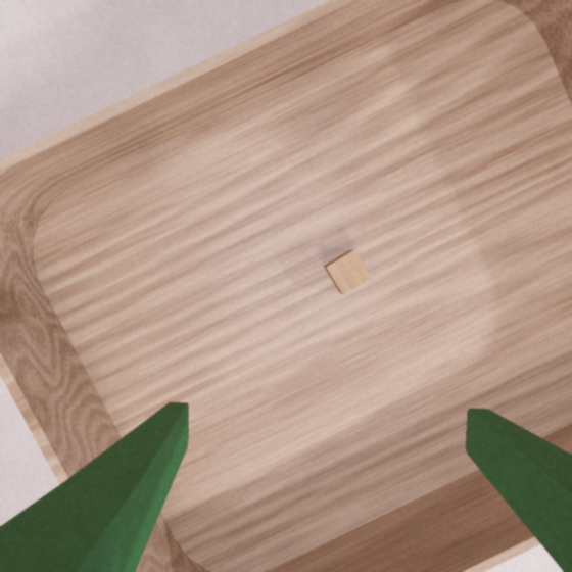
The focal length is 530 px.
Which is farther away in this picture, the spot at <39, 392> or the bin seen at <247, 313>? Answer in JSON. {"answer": "bin seen at <247, 313>"}
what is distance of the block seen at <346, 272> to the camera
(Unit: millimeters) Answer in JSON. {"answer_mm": 266}
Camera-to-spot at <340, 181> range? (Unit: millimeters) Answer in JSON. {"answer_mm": 279}
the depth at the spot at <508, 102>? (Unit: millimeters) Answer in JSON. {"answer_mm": 279}
